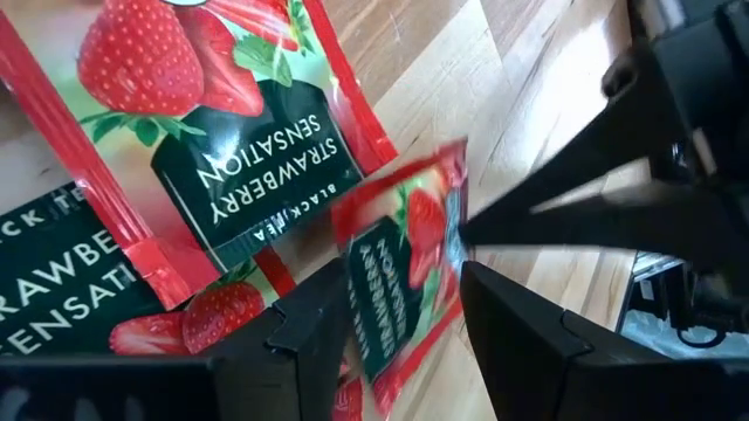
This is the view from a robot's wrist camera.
Sweeping your eyes across this photo in one direction, from which side, right or left, should you start so that the strawberry tea sachet located at (193, 103) is seen before the small strawberry sachet located at (399, 215)? Left.
To place a cup beside the small strawberry sachet located at (399, 215) on the side away from the strawberry tea sachet located at (193, 103), should it go right or left of the small strawberry sachet located at (399, 215) in the image? Right.
In a camera coordinate system whose z axis points into the scene, would the strawberry tea sachet located at (193, 103) sit at a lower z than the small strawberry sachet located at (399, 215)? Yes.
